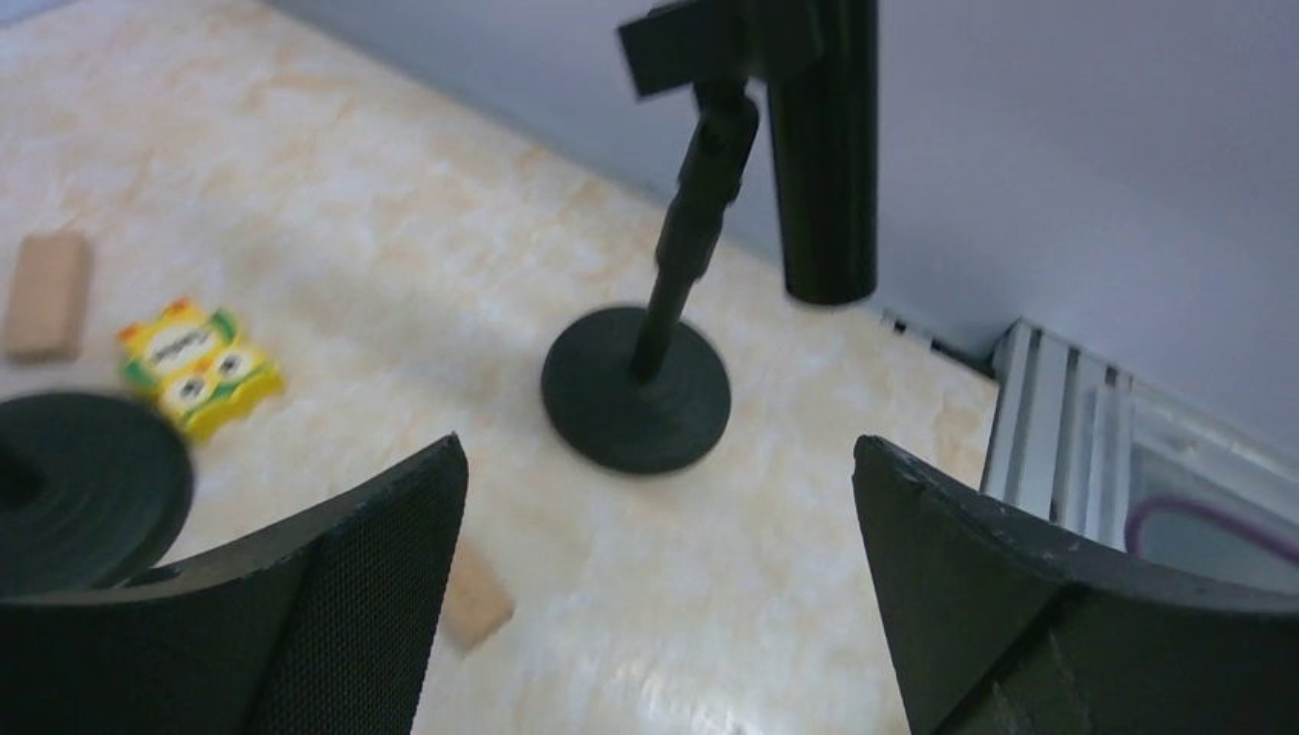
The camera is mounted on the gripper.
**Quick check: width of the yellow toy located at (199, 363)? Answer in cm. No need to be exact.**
Around 7cm.

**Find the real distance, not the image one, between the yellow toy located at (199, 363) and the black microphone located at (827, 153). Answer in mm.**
Around 306mm.

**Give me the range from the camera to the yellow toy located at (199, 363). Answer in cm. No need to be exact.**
Around 32cm.

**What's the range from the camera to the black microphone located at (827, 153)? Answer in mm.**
Around 208mm.

